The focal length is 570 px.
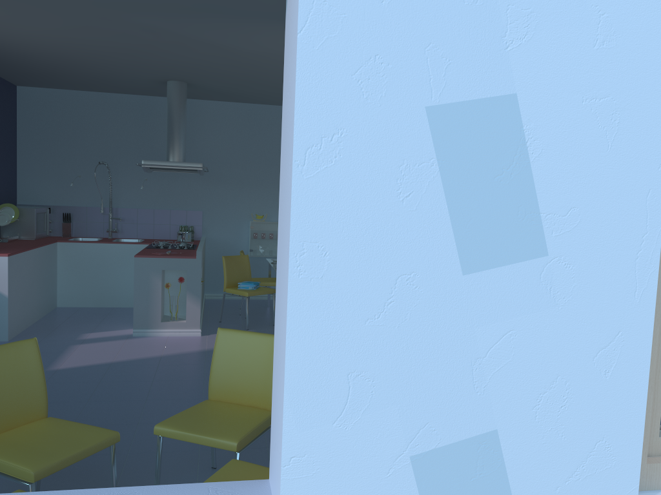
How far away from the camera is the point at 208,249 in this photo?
7.28 m

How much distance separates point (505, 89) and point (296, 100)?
1.29 feet

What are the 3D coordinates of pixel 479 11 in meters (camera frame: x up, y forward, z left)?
(0.43, 1.04, -0.27)

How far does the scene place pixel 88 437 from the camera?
7.19 ft

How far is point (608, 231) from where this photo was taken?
114 cm

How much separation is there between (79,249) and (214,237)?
5.27 ft

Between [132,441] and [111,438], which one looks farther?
[132,441]

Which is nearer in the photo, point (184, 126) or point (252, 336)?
point (252, 336)

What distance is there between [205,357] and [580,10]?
4135 mm

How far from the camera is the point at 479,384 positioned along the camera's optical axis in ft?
3.65

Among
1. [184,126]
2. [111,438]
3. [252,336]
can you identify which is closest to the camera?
[111,438]

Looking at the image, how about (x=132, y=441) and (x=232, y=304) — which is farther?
(x=232, y=304)

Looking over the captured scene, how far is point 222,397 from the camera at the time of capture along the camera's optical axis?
2.67 meters

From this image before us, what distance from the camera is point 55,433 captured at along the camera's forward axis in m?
2.23

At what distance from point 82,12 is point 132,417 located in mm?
2646

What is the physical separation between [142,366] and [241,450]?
93.5 inches

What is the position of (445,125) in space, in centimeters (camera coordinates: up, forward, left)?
(22, 105, -21)

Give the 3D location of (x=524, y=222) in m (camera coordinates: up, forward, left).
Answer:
(0.05, 1.10, -0.37)

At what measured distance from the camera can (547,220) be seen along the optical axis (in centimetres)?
111

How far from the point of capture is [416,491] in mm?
1105

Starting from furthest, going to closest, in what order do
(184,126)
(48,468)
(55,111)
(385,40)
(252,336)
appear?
(55,111) > (184,126) > (252,336) > (48,468) > (385,40)

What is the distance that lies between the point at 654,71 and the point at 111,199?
660 cm

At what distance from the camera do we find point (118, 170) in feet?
22.9
